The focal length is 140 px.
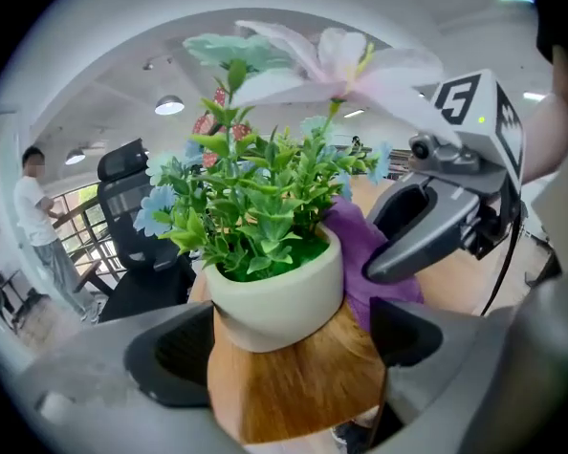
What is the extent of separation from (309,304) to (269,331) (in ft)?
0.114

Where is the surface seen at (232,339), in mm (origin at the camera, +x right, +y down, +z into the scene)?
(-46, 100, 105)

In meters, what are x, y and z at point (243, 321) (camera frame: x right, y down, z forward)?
(-0.028, 0.064, 0.086)

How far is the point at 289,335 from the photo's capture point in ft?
0.315

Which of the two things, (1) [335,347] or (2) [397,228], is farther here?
(2) [397,228]

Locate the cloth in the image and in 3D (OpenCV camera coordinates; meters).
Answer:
(362,258), at (0.065, 0.026, 0.108)

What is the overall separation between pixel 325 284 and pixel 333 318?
6.0cm

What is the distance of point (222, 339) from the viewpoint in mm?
112

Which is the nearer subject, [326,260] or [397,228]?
[326,260]

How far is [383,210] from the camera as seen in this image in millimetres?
128

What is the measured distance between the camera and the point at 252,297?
0.079 metres

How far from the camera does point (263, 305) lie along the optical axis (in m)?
0.081

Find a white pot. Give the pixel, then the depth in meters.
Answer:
[276,291], 0.080 meters

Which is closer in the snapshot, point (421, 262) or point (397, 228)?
point (421, 262)

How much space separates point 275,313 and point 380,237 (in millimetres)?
99

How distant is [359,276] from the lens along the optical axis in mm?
110

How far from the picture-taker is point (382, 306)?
86 millimetres

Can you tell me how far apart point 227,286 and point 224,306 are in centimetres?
1.8

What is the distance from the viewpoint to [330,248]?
103 mm
